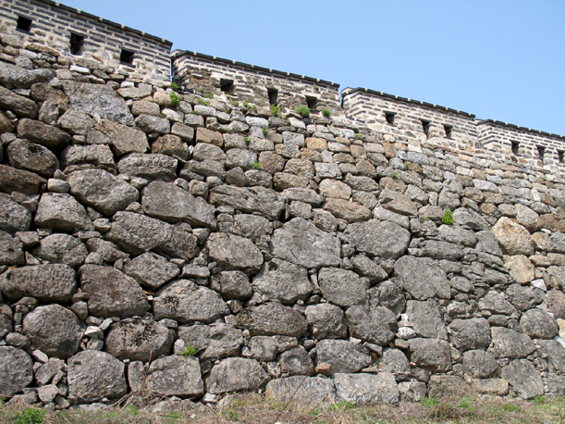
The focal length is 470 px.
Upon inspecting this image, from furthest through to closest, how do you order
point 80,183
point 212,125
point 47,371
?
1. point 212,125
2. point 80,183
3. point 47,371

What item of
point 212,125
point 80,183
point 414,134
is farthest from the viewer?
point 414,134

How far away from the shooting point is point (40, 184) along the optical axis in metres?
5.34

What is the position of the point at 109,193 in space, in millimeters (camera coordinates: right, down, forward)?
(-2029, -223, 5604)

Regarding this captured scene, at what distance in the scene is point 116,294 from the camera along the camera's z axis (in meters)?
5.09

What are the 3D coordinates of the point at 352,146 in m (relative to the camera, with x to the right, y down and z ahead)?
(1.20, -1.11, 8.00)

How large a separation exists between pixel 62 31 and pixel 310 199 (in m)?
4.29

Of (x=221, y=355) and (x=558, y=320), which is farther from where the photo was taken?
(x=558, y=320)

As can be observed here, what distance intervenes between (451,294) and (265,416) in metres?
3.82

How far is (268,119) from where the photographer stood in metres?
7.48

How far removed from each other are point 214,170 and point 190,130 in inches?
28.8

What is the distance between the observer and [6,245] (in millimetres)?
4823

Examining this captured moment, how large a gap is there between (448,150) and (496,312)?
3.21m

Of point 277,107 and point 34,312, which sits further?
point 277,107

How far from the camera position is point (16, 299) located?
186 inches

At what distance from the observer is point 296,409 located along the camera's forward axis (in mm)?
4951

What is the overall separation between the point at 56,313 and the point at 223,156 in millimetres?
2969

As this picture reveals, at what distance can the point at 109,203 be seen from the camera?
18.2ft

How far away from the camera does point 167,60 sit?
7477 mm

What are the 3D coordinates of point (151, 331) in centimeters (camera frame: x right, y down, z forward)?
(-140, 128, 509)

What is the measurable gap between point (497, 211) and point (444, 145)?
1587mm

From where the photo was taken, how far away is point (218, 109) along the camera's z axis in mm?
7144
